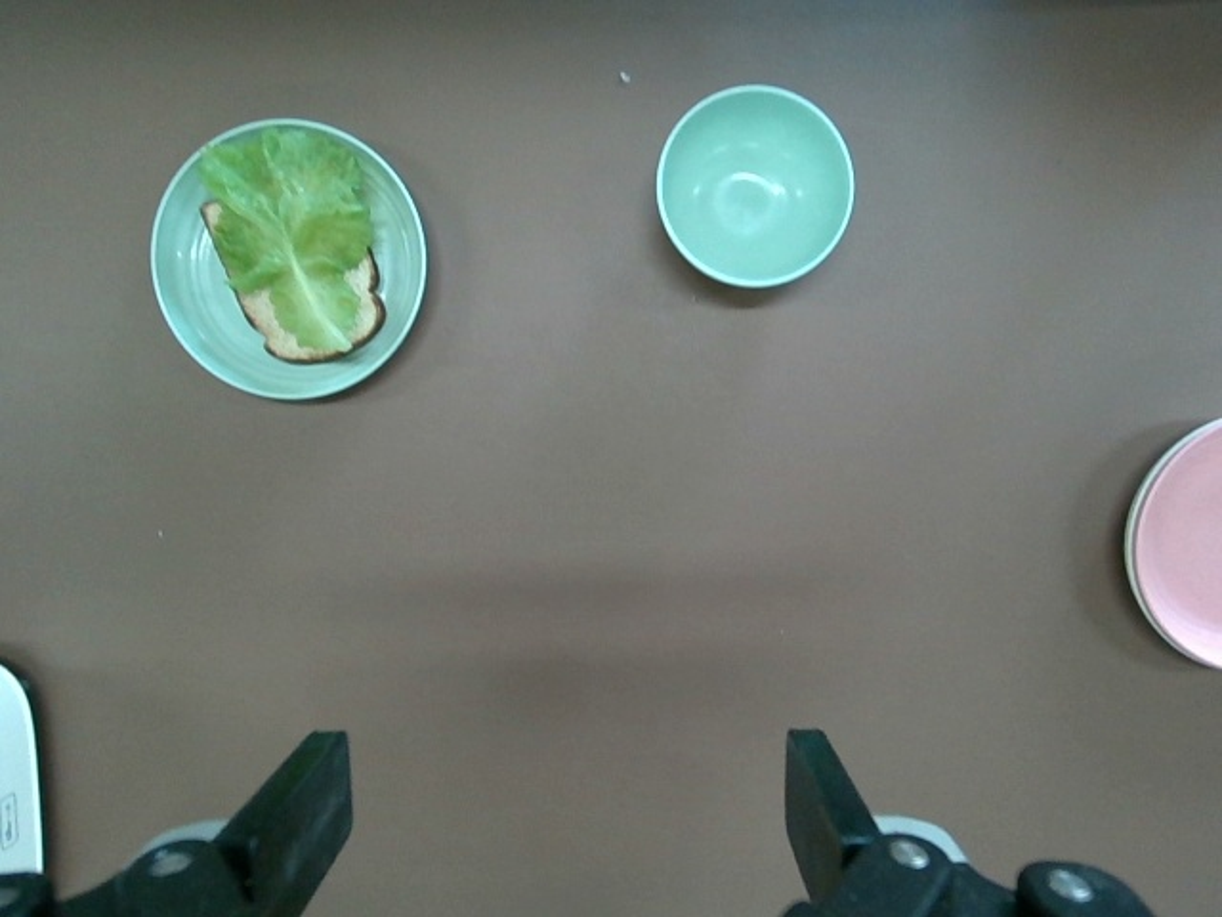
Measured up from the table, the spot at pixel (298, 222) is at 35 millimeters.
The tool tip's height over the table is 404 millimeters.
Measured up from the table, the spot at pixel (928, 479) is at 0 millimeters.
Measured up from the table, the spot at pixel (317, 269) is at 30 millimeters.
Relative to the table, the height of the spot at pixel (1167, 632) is 24 millimeters.
